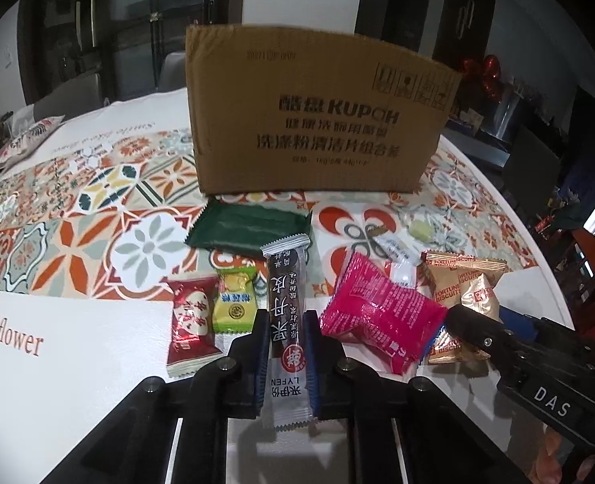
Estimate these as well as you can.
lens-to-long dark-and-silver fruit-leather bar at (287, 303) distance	4.9 in
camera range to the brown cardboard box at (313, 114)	6.8 in
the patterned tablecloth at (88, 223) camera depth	7.2 in
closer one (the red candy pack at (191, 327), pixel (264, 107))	the red candy pack at (191, 327)
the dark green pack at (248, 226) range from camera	7.3 in
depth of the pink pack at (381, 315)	5.0 in
